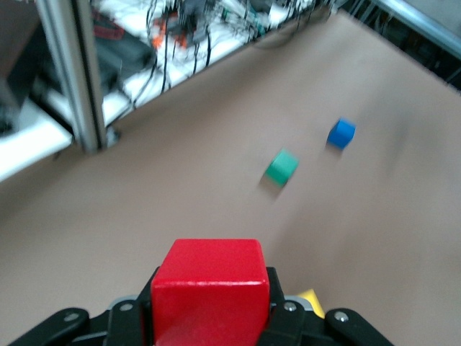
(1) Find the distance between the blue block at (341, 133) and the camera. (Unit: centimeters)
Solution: Approx. 72.0 centimeters
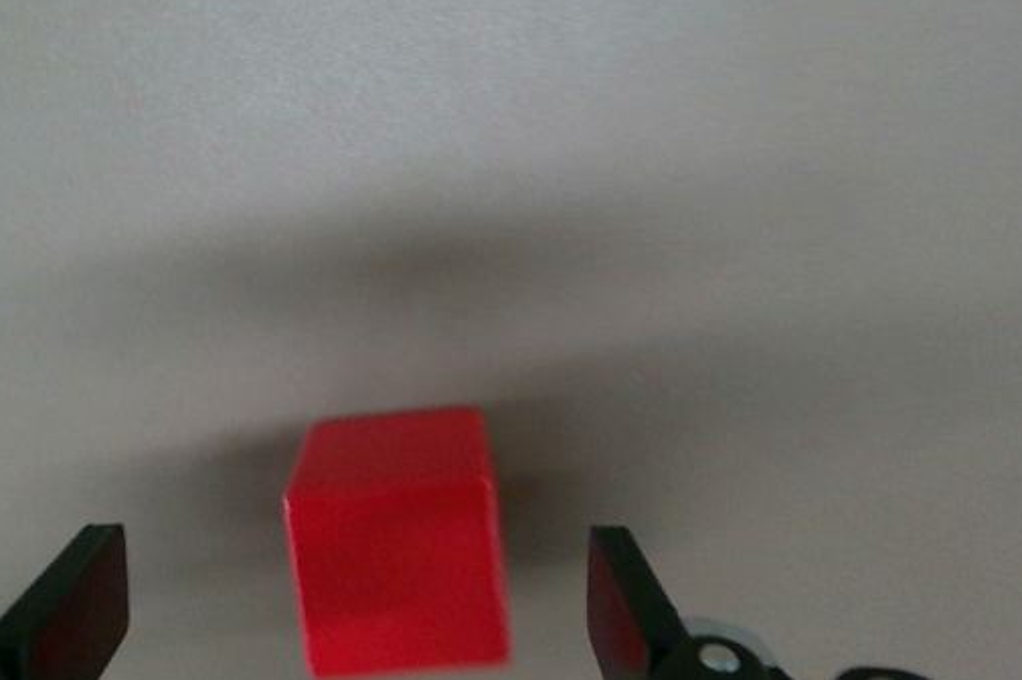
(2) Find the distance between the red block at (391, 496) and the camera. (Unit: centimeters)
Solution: Approx. 18.0 centimeters
